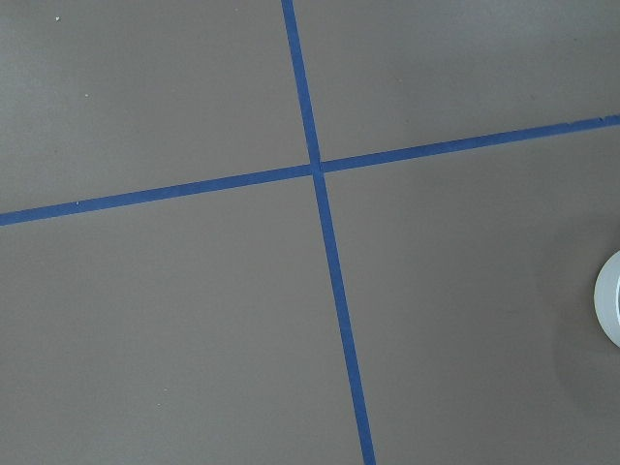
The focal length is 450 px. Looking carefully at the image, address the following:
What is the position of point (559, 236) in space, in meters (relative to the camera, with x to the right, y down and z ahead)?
(0.223, 0.002, 0.402)

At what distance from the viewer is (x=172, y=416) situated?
0.376m

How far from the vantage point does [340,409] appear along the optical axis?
1.254ft

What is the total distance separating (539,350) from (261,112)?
1.055 feet

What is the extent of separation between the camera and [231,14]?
1.327ft

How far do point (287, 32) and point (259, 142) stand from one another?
0.105m

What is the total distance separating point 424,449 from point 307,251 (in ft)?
0.645

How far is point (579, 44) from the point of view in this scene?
41.7 cm

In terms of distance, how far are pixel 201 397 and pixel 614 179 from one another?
1.361ft

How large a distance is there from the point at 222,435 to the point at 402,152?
0.948 ft

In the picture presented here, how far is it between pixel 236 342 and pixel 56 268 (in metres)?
0.165

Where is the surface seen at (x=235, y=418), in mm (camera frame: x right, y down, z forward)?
(-62, 155, 378)

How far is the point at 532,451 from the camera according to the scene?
0.387 m

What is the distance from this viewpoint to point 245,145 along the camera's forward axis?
39.6 cm

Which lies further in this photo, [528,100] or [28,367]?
[528,100]

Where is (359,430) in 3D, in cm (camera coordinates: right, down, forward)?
(4.2, 16.7, 38.2)

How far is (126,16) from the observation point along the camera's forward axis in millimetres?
400

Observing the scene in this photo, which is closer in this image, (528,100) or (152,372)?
(152,372)

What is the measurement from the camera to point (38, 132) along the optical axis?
0.389m

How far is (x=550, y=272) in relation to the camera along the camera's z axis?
1.310 feet

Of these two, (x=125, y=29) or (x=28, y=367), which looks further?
(x=125, y=29)
